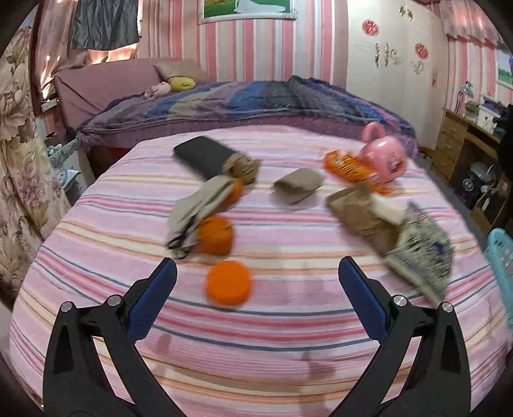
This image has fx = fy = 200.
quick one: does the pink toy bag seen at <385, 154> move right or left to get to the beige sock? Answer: Left
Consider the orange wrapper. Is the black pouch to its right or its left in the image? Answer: Left
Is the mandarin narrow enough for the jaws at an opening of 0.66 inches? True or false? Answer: False
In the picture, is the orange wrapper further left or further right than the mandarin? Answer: Right
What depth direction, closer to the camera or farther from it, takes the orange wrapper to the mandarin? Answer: Closer
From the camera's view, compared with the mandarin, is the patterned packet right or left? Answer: Right
